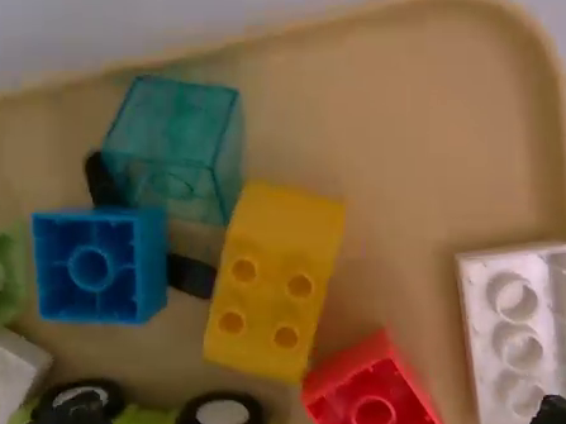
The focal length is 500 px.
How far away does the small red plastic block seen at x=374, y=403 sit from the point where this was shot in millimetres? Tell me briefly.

Around 144 mm.

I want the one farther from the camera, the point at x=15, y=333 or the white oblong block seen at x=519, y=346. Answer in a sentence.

That would be the point at x=15, y=333.

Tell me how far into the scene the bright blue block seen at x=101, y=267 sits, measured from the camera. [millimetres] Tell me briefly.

Estimated at 149 mm.

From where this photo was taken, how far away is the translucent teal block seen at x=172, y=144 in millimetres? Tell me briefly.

140 mm, roughly.

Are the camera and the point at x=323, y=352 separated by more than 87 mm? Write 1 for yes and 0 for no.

1

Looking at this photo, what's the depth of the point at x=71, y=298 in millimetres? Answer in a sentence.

I'd say 151 mm.

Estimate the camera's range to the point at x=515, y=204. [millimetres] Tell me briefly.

Maybe 149 mm.

